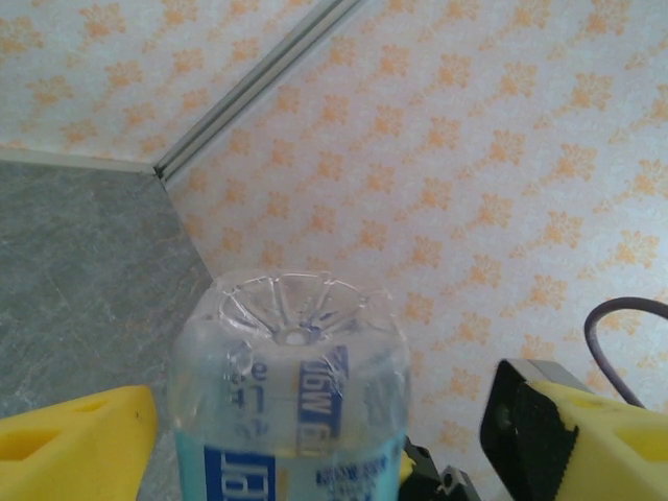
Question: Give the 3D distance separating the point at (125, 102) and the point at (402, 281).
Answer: approximately 0.519 m

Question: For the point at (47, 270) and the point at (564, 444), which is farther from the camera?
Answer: the point at (47, 270)

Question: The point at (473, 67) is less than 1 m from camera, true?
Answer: yes

